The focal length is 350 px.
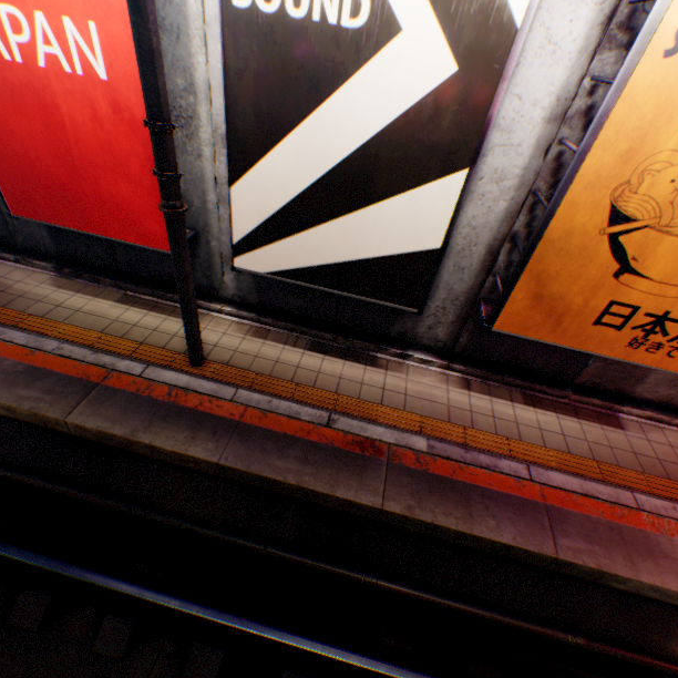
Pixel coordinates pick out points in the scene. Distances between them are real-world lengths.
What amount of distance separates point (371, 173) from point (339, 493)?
3640 millimetres

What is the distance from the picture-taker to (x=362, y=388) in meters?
5.45

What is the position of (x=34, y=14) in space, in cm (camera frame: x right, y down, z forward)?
(-308, -327, 358)

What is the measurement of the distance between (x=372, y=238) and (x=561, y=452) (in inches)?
158

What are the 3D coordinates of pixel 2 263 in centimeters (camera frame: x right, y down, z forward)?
(-621, -139, 648)

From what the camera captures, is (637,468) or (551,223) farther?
(637,468)

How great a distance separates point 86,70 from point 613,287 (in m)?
6.29

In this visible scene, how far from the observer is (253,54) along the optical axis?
343cm

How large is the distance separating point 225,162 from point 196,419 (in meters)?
3.45

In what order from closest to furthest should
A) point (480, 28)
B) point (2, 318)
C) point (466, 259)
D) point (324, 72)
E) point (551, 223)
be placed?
point (480, 28) → point (324, 72) → point (551, 223) → point (466, 259) → point (2, 318)

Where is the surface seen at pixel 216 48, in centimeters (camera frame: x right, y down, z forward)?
(-139, -328, 402)

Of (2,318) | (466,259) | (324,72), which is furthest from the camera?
(2,318)

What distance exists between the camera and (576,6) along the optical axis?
330 cm

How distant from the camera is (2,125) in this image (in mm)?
4373

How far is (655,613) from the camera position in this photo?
167 inches

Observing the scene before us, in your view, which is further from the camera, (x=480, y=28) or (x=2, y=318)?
(x=2, y=318)

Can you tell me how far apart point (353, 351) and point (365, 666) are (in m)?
3.99

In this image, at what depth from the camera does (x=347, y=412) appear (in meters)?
5.03

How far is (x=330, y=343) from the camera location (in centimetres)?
612

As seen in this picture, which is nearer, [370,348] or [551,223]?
[551,223]

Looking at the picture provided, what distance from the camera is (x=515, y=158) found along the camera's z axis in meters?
4.12

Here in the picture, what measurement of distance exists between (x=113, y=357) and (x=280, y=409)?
2.62 metres

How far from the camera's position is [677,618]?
422 cm
